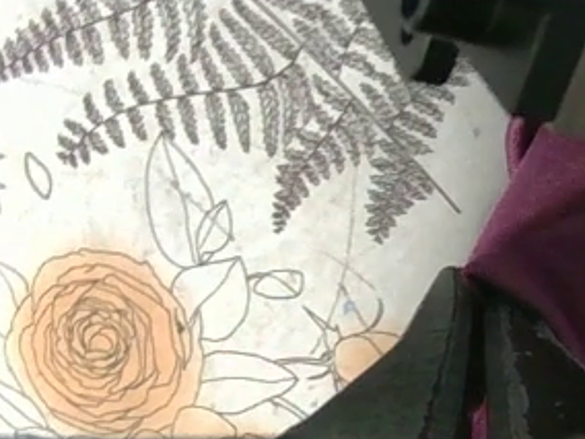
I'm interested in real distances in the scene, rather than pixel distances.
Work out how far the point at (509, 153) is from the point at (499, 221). 1.5 centimeters
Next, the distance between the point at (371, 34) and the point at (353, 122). 1.6 centimeters
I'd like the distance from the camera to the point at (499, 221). 14.1 centimeters
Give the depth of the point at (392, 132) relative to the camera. 15.9 centimeters
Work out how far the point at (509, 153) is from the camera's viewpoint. 14.9 centimeters
